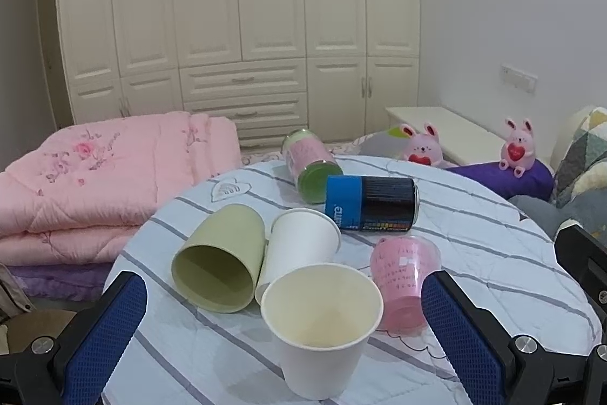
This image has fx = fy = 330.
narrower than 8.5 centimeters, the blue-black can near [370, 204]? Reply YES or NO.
YES.
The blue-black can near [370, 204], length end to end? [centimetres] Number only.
10.8
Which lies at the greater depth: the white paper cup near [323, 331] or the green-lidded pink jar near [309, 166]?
green-lidded pink jar
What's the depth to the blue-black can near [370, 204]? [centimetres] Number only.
36.6
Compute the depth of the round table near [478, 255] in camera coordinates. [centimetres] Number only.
32.7
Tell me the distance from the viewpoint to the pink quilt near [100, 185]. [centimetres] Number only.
85.8
